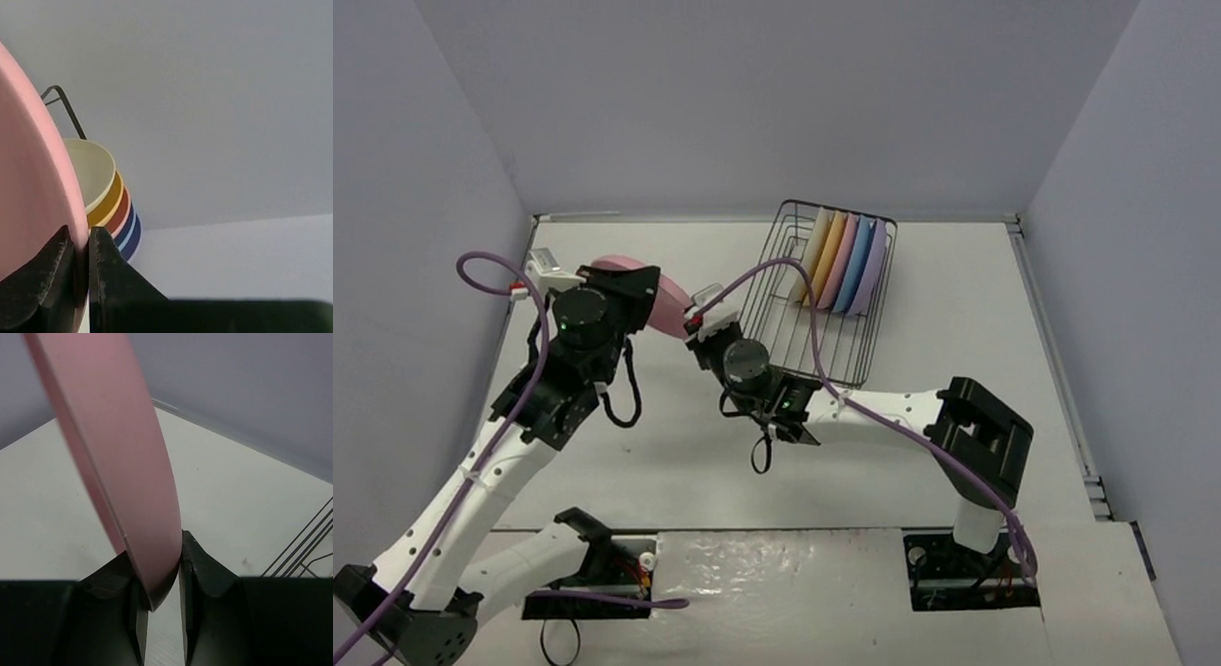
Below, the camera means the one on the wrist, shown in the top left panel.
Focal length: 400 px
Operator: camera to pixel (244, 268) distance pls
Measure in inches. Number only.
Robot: 36.9
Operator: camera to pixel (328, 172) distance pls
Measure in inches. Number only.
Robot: 33.0
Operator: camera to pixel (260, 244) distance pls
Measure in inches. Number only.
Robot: 37.8
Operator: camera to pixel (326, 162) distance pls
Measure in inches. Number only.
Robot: 32.1
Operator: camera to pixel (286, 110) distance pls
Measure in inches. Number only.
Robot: 28.1
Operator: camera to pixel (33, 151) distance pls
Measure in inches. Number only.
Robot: 5.5
